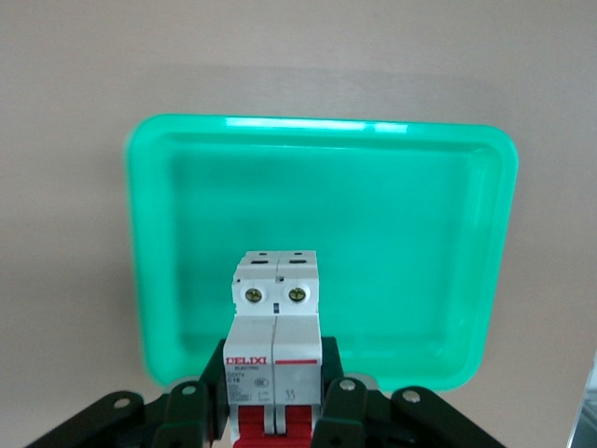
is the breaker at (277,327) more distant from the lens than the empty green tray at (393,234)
nope
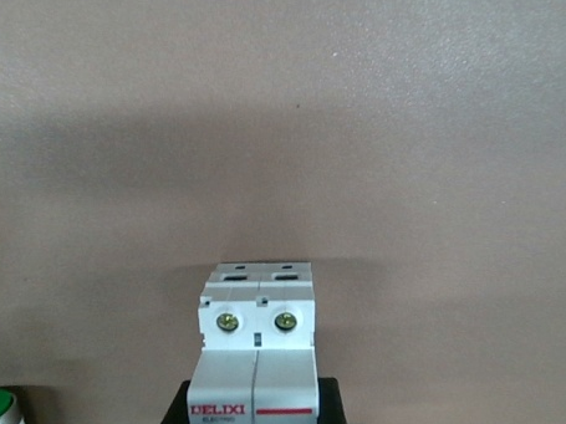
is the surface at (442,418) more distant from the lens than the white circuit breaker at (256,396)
yep
